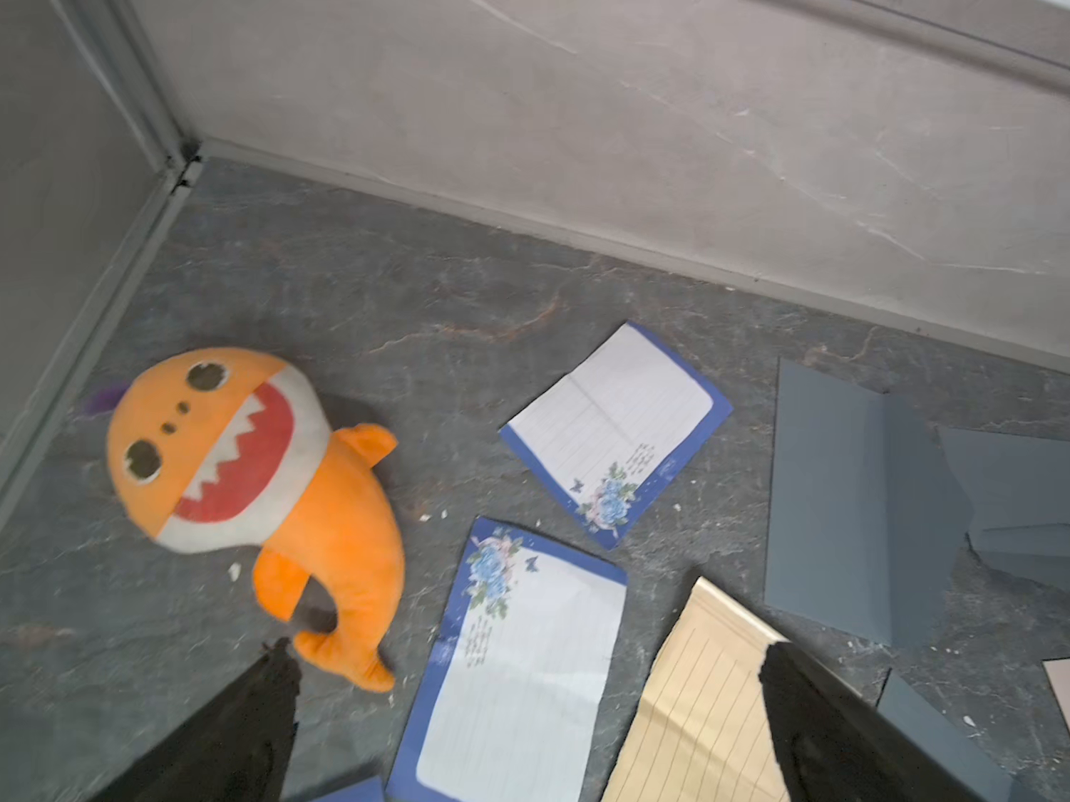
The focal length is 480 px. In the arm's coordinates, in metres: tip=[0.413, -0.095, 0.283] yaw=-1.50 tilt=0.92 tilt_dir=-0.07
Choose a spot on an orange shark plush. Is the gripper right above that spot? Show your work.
Orange shark plush: at (230, 464)
Where the gripper would land: (461, 657)
Gap right in the image: about -0.141 m
Gap up in the image: about 0.095 m
Image right, in the arm's axes = (cos(yaw), sin(yaw)) = (cos(-1.50), sin(-1.50)) = (0.071, -0.997)
Image up, in the arm's axes = (-sin(yaw), cos(yaw)) = (0.997, 0.071)
Move = gap right * image right + gap up * image up = -0.141 * (0.071, -0.997) + 0.095 * (0.997, 0.071) = (0.085, 0.147) m
Goal = tip + move = (0.413, -0.095) + (0.085, 0.147) = (0.498, 0.052) m
Distance to move = sqrt(0.085^2 + 0.147^2) = 0.170 m
Lined up (within 0.02 m)? 0.170 >= 0.02, so no
